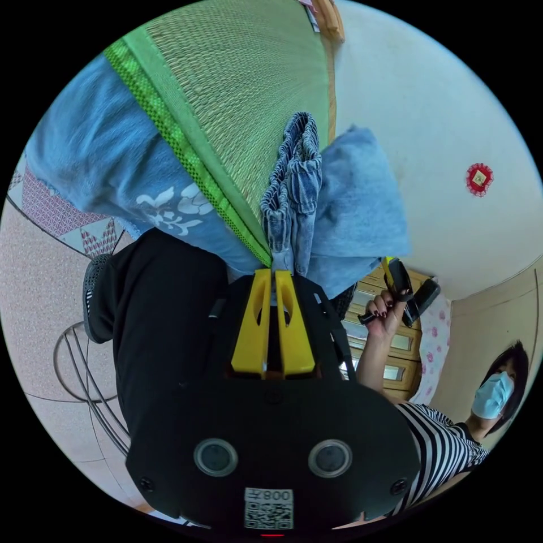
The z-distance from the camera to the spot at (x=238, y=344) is 7.0 centimetres.
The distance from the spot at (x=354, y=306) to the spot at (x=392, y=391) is 126.3 centimetres.
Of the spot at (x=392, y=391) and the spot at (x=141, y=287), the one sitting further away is the spot at (x=392, y=391).
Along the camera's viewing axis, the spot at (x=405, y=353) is 144.3 centimetres out.
